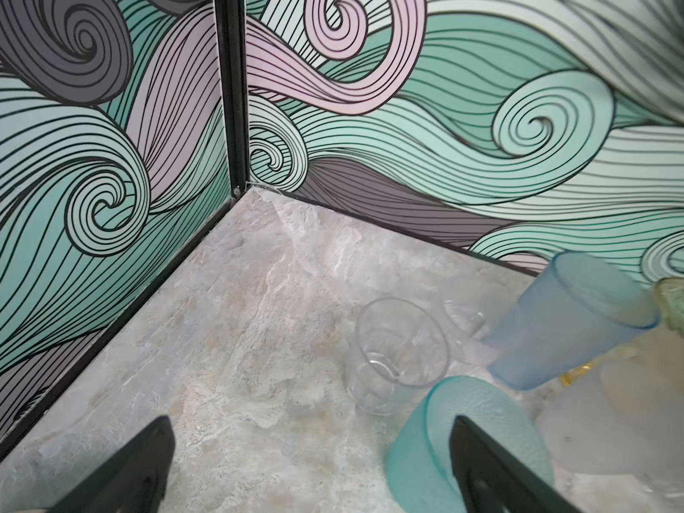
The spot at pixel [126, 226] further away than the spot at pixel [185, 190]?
no
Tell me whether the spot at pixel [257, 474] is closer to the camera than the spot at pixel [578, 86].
yes
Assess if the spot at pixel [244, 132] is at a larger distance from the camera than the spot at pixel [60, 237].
yes
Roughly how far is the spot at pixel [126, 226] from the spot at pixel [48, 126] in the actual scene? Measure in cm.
approx. 13.1 centimetres
